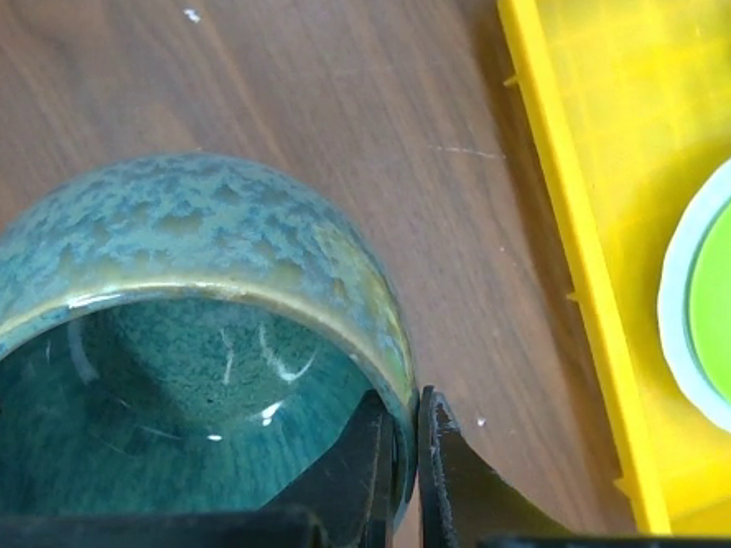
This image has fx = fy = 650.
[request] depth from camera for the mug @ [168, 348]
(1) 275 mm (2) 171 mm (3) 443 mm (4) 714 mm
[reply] (2)
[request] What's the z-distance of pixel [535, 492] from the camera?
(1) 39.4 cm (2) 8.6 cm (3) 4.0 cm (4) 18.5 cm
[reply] (1)
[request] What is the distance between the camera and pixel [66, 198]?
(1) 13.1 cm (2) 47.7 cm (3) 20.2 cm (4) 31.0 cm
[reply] (1)
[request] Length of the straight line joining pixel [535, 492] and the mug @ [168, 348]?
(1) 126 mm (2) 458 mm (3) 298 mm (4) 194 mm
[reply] (3)
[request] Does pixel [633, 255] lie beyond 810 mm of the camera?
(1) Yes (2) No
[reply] (2)
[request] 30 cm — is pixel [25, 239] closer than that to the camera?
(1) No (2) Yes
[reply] (2)
